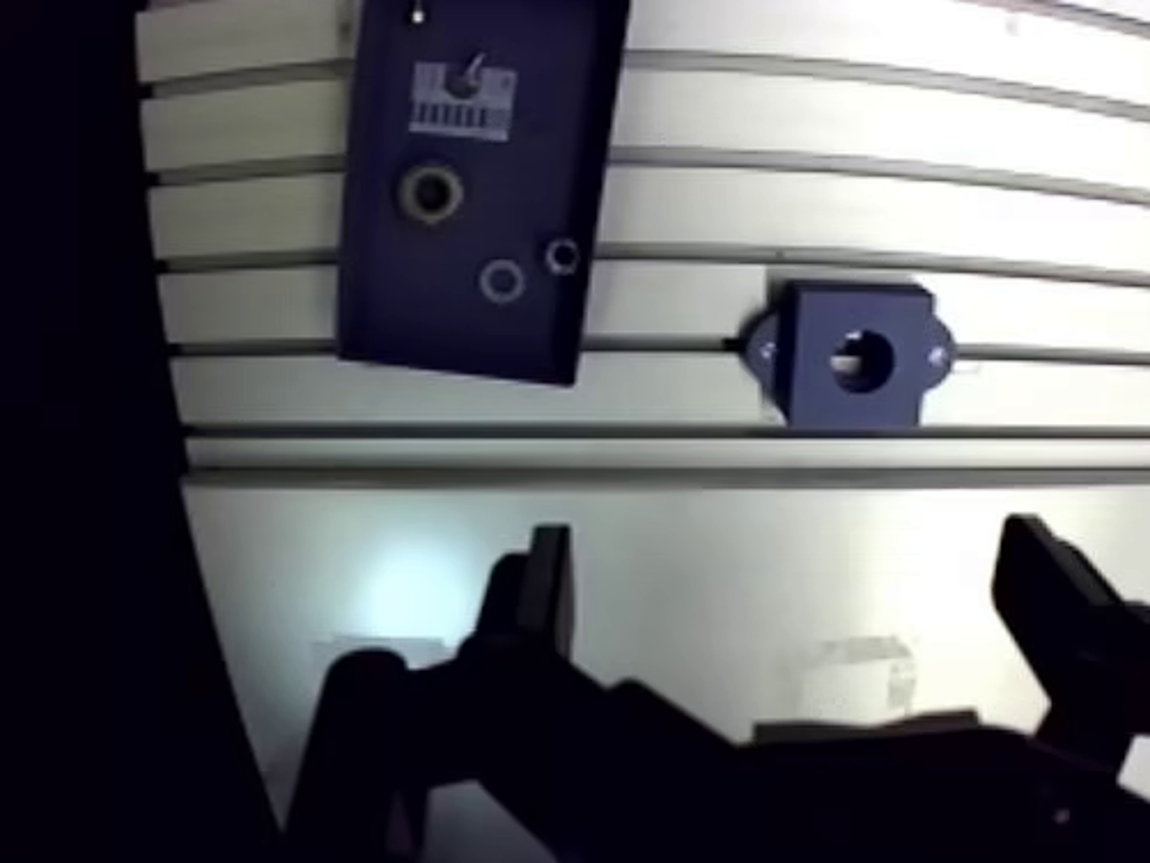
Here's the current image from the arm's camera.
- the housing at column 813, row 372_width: 0.081 m.
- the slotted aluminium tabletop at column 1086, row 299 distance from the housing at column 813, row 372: 0.180 m.
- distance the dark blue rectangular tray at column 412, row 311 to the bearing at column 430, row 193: 0.063 m.
